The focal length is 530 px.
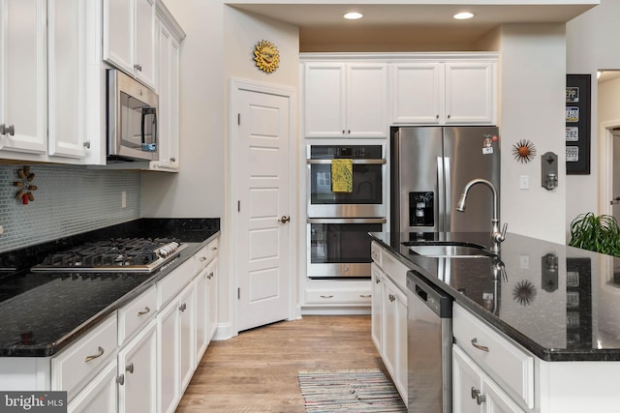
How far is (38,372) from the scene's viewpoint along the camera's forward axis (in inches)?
47.3

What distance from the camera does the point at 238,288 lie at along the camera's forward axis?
429cm

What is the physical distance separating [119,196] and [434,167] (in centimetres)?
257

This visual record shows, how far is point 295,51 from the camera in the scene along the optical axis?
470 centimetres

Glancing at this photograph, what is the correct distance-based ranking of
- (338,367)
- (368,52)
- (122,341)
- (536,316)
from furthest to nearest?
1. (368,52)
2. (338,367)
3. (122,341)
4. (536,316)

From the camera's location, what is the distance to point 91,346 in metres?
1.44

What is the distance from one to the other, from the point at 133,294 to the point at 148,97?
1.46m

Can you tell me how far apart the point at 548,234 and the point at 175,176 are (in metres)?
3.30

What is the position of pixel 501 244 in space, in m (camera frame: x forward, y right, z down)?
(2.83, 1.03, 0.20)

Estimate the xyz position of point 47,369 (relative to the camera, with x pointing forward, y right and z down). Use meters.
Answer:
(1.21, -0.60, 0.37)

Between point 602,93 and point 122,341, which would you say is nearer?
point 122,341

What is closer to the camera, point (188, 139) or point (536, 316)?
point (536, 316)

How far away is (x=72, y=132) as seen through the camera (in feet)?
6.79

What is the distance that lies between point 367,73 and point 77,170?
2.79 m

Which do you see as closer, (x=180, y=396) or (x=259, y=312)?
(x=180, y=396)

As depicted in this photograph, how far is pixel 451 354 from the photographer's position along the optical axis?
5.91 feet

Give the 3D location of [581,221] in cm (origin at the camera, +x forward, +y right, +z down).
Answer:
(523, 269, 15)

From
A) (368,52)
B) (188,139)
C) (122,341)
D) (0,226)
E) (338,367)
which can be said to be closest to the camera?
(122,341)

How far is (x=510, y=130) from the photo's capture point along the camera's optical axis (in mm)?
4695

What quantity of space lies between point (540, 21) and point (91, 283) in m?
4.36

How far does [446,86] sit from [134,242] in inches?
123

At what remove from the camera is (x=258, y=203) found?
14.5 ft

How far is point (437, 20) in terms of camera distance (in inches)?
182
